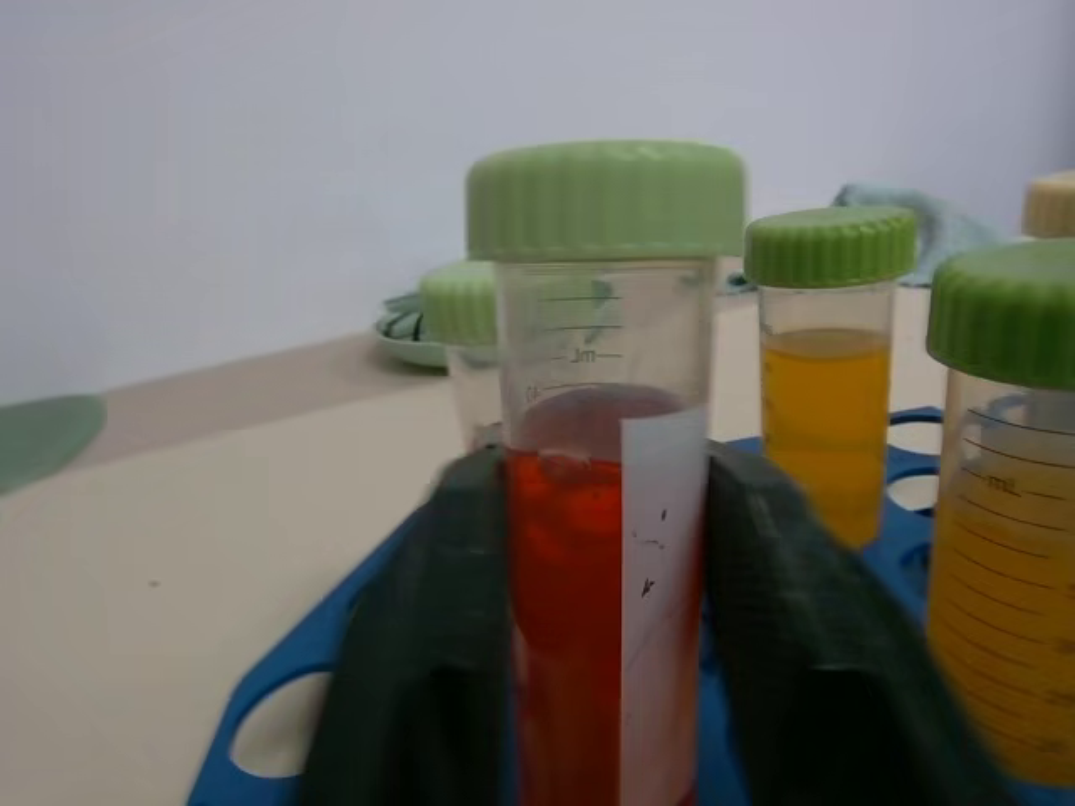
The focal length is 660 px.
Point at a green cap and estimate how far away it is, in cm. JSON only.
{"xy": [607, 200], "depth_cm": 6.8}
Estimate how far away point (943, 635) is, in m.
0.10
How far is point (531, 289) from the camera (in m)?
0.08
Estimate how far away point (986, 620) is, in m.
0.09
